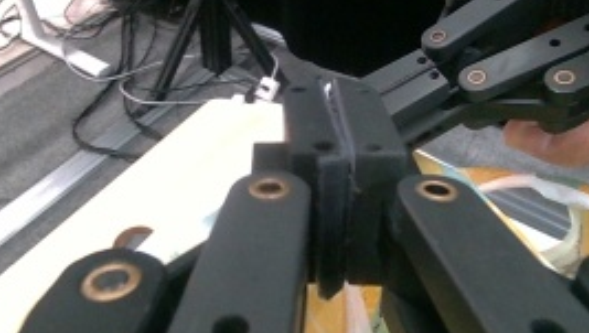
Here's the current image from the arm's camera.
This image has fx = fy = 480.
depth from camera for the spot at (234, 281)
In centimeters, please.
6.1
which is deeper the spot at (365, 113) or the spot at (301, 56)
spot at (301, 56)
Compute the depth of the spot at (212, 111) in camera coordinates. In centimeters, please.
66.5
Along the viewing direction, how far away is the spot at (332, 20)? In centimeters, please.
152.1
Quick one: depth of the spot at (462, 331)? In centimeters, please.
6.0
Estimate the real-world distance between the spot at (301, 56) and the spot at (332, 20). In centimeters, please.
19.7
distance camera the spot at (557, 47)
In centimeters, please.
14.8
